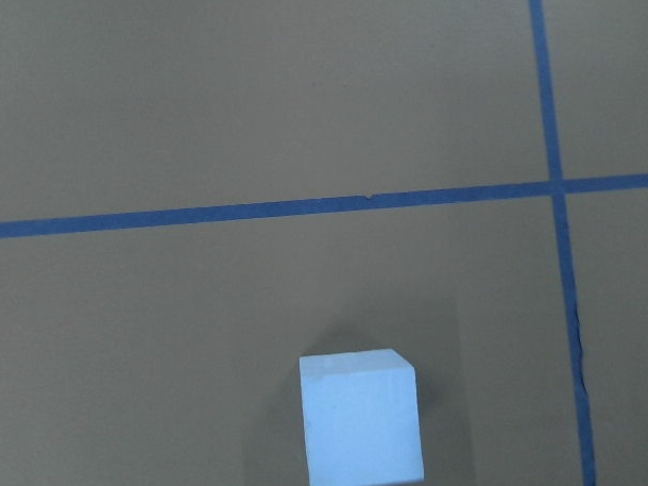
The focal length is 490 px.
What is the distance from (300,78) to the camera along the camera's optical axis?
33.1 cm

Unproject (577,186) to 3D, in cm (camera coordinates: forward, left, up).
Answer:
(34.4, -17.7, 3.9)

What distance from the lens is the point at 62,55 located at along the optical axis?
12.58 inches

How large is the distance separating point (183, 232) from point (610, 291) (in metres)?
0.295

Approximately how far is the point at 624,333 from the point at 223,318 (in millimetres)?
276

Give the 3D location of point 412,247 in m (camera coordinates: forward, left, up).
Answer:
(0.333, -0.060, -0.003)

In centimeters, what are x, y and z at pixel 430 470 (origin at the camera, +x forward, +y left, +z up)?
(32.8, -7.1, -15.1)

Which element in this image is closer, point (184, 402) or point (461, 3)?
point (184, 402)

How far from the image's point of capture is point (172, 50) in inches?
12.81

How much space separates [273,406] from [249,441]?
0.089 feet

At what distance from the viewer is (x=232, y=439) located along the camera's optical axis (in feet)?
1.046

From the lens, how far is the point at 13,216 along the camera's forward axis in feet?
1.028

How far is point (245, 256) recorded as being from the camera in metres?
0.324

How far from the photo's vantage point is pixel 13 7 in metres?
0.318

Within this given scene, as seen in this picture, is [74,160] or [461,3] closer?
[74,160]

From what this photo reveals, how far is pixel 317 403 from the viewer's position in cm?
25.0

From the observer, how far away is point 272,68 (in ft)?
1.083

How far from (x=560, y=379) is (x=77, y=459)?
0.322 metres

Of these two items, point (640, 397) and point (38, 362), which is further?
point (640, 397)

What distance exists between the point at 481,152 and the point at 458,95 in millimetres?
43

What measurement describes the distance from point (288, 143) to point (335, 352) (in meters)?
0.143
